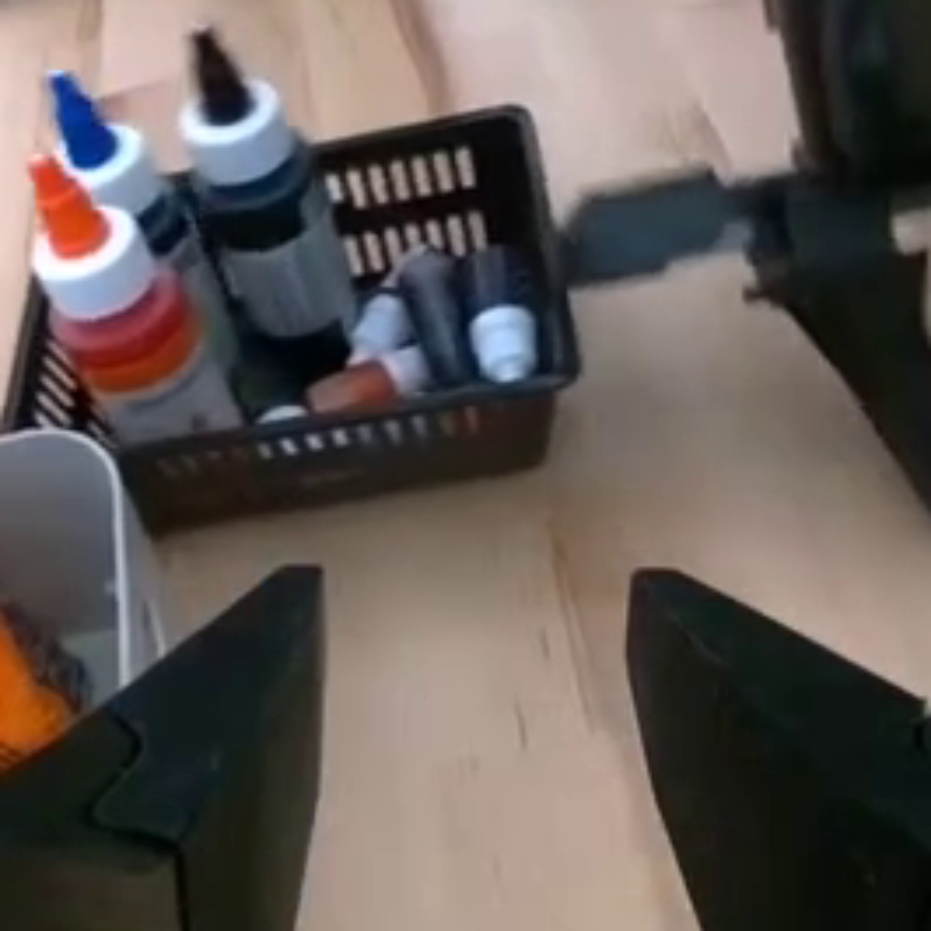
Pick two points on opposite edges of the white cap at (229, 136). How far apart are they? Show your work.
Physical span ≈ 2.7 cm
Edges: (189, 153), (283, 115)
Span in the image = √((283 − 189)² + (153 − 115)²) = 101 px
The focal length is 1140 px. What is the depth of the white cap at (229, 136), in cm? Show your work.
Distance from the camera = focal length × physical span / span in the image = 1140 × 2.7 / 101 = 30.5 cm
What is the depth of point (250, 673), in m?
0.08
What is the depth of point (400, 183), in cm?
35.3
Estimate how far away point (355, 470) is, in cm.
30.8
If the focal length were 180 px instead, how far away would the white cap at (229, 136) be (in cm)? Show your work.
Distance from the camera = focal length × physical span / span in the image = 180 × 2.7 / 101 = 4.8 cm
